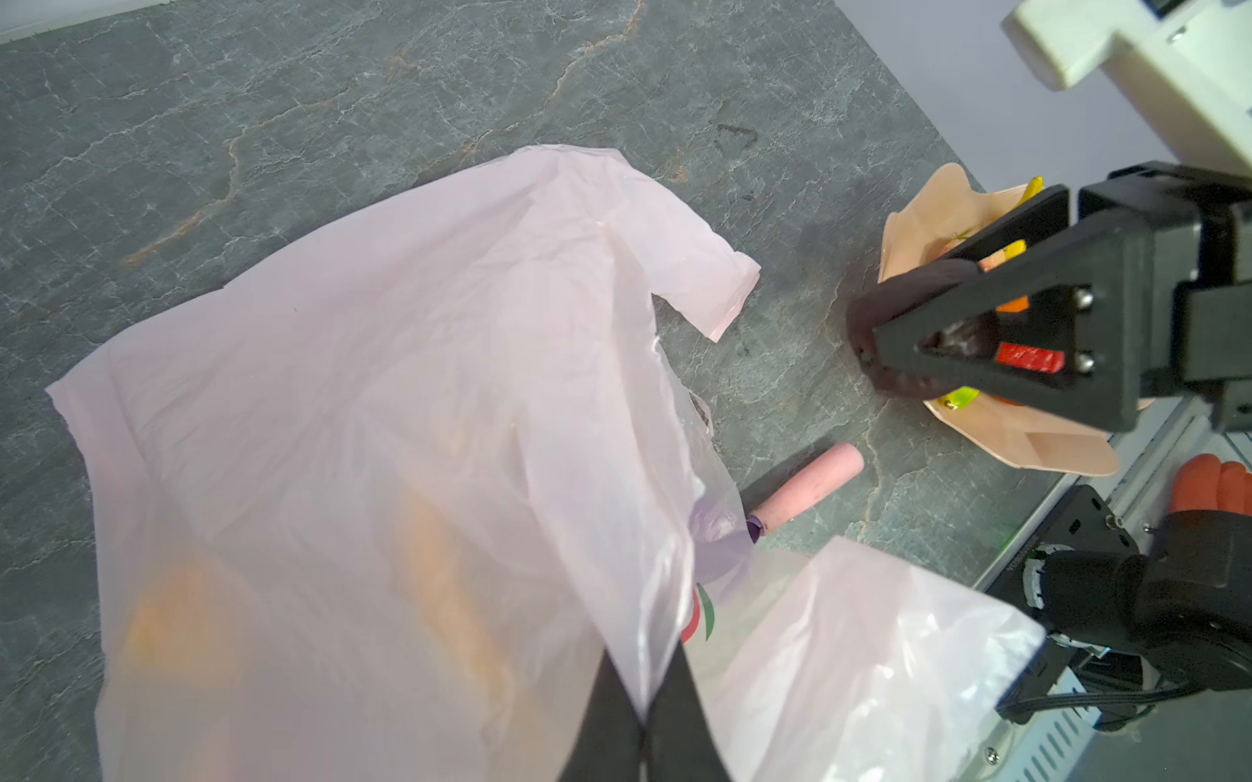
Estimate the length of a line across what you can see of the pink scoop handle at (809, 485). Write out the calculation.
Actual size ≈ 9.1 cm
Edges: (760, 522), (857, 450)
Apparent size = sqrt((857 - 760)^2 + (522 - 450)^2) = 121 px
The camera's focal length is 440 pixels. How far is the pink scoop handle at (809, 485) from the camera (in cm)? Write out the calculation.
Distance = focal length * actual size / apparent size = 440 * 9.1 / 121 = 33.1 cm
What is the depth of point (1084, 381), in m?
0.139
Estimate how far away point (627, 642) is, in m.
0.081
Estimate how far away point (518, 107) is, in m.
0.375
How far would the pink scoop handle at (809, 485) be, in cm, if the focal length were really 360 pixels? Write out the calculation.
Distance = focal length * actual size / apparent size = 360 * 9.1 / 121 = 27.1 cm
